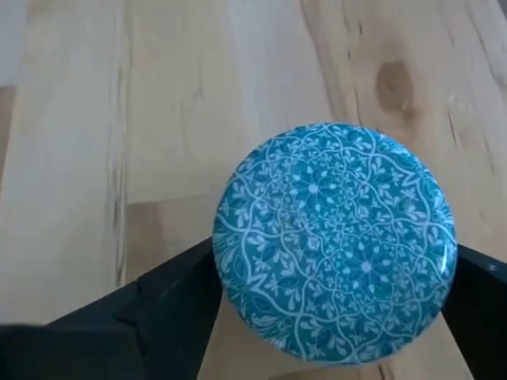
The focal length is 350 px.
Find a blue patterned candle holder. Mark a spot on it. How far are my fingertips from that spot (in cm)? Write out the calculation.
Where the fingertips would meet: at (333, 251), depth ~ 10.9 cm
Blue patterned candle holder: at (334, 233), depth ~ 7.5 cm
Ahead = object depth - fingertip depth = 7.5 - 10.9 = -3.4 cm
Right of the fingertips ~ -0.3 cm
Down from the fingertips ~ -0.9 cm
Straight-line distance = sqrt(ahead**2 + right**2 + down**2) = sqrt((-3.4)**2 + (-0.3)**2 + (-0.9)**2) = 3.5 cm
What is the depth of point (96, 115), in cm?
13.2
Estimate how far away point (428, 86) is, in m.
0.146
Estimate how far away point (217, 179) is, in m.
0.125
